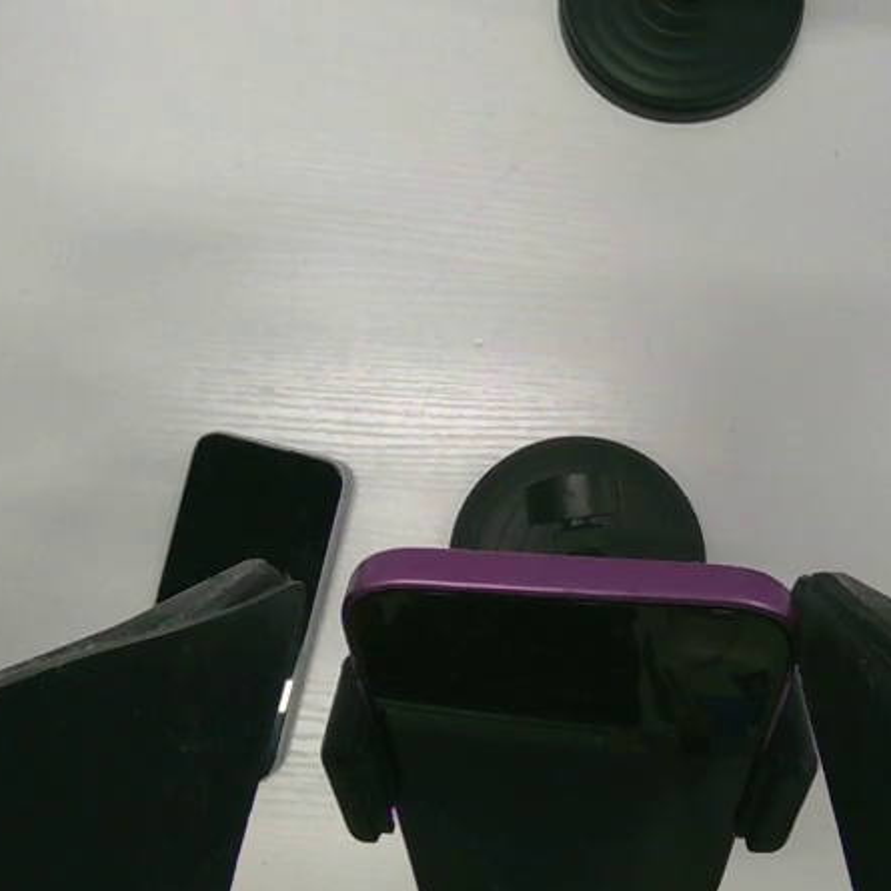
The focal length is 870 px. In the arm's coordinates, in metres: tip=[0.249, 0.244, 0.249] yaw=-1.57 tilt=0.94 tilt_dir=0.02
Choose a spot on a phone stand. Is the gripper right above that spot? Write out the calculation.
Phone stand: at (677, 59)
Spot straight below the gripper: (541, 582)
Offset right in the picture ≈ 0.052 m
Offset up in the picture ≈ 0.223 m
Picture right, in the arm's axes = (cos(yaw), sin(yaw)) = (cos(-1.57), sin(-1.57)) = (0.001, -1.000)
Picture up, in the arm's axes = (-sin(yaw), cos(yaw)) = (1.000, 0.001)
Move = offset right * picture right + offset up * picture up = 0.052 * (0.001, -1.000) + 0.223 * (1.000, 0.001) = (0.223, -0.052) m
Goal = tip + move = (0.249, 0.244) + (0.223, -0.052) = (0.472, 0.192) m
Length of the move = sqrt(0.223^2 + (-0.052)^2) = 0.229 m
Lined up (within 0.02 m)? 0.229 >= 0.02, so no
